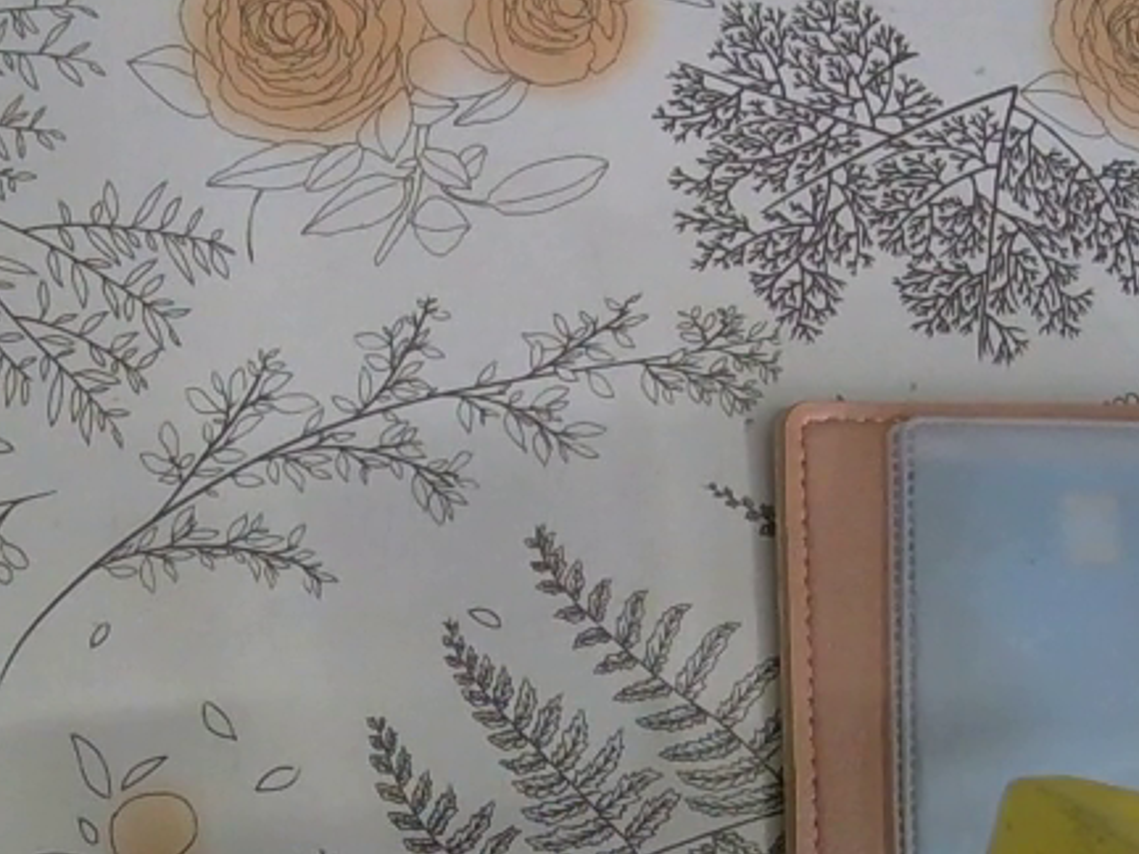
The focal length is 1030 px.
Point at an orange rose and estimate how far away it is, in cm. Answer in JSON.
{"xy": [304, 17], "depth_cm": 17.0}
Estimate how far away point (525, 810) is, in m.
0.153
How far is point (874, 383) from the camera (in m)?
0.165
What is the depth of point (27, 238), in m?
0.163
